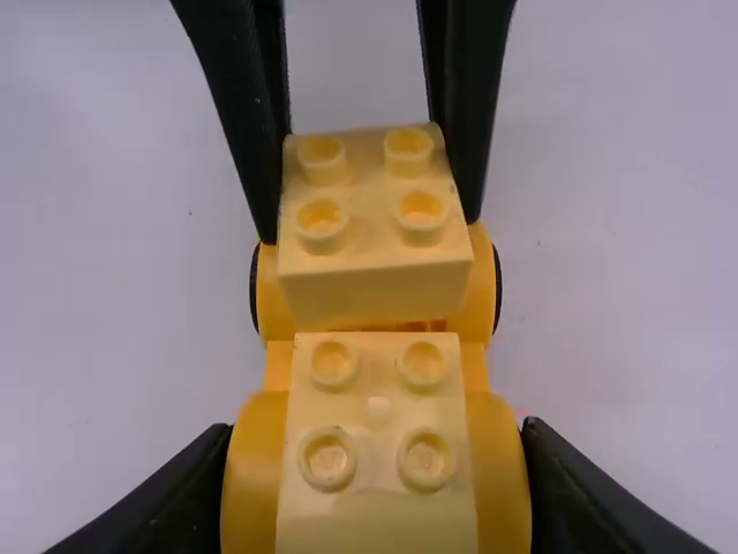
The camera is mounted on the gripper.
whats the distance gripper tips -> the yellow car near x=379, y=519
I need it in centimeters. Around 3 cm.
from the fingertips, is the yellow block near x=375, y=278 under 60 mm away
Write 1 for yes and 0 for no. 1
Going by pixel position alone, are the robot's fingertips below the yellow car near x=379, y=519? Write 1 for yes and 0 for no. 0.
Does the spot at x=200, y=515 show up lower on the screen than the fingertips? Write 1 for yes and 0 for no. 1.
